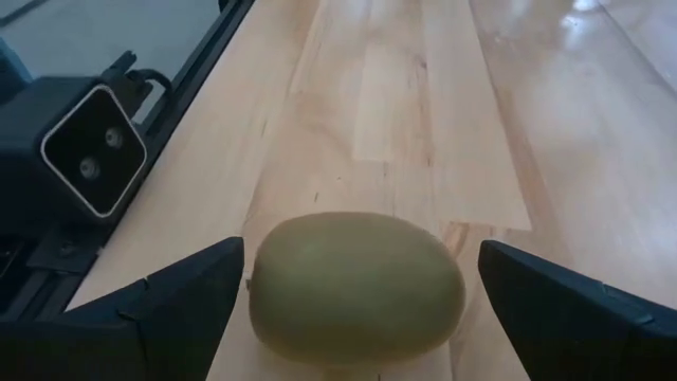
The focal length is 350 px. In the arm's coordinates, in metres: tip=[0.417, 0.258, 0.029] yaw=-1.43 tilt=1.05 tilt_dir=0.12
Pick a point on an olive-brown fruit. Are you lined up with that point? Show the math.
Olive-brown fruit: pixel (357, 286)
Spot straight below the gripper: (367, 252)
Offset right in the image ≈ -0.004 m
Offset up in the image ≈ -0.015 m
Image right, in the arm's axes = (cos(yaw), sin(yaw)) = (cos(-1.43), sin(-1.43)) = (0.140, -0.990)
Image up, in the arm's axes = (-sin(yaw), cos(yaw)) = (0.990, 0.140)
Move = offset right · image right + offset up · image up = -0.004 · (0.140, -0.990) + (-0.015) · (0.990, 0.140) = (-0.015, 0.002) m
Target = tip + move = (0.417, 0.258) + (-0.015, 0.002) = (0.402, 0.260) m
Length of the move = √((-0.015)² + 0.002²) = 0.015 m
Lined up (within 0.02 m)? 0.015 < 0.02, so yes
